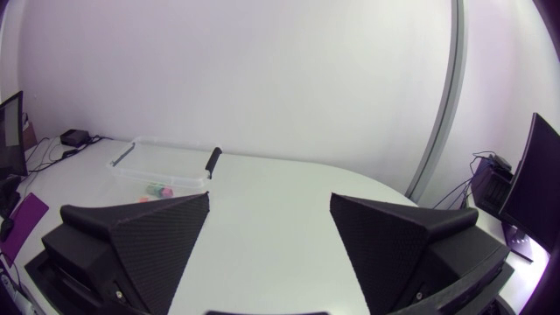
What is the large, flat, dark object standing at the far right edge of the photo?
It looks like a computer monitor.
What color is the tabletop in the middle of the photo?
The tabletop is white.
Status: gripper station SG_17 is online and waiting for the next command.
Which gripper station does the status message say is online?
SG_17
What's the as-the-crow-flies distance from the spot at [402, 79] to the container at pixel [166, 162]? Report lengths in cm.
Best guess: 93.6 cm.
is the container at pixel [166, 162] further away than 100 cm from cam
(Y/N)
N
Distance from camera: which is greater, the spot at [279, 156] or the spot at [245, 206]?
The spot at [279, 156] is the more distant one.
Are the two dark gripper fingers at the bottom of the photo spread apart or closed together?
The gripper fingers are spread apart.
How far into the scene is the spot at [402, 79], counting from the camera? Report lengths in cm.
That's 66.4 cm.
